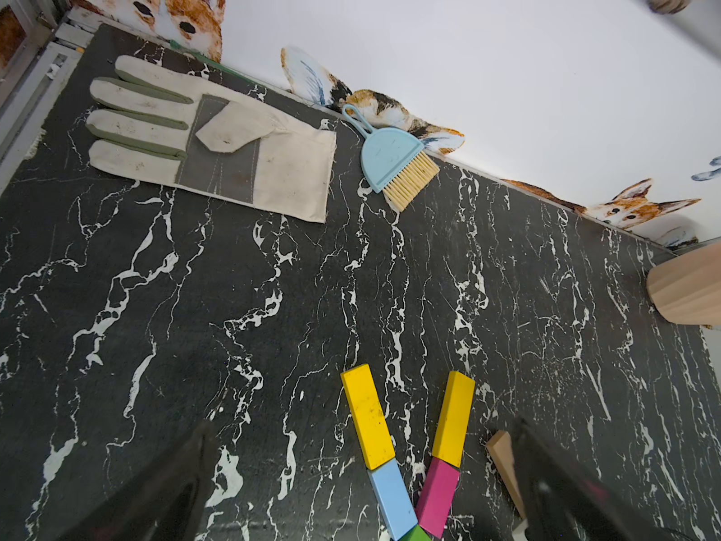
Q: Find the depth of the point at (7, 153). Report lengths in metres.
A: about 0.289 m
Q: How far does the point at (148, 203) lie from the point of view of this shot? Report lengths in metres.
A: about 0.306 m
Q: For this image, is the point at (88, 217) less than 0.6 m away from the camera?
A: yes
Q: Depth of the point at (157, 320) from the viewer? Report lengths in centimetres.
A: about 28.3 cm
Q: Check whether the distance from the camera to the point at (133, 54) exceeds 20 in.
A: no
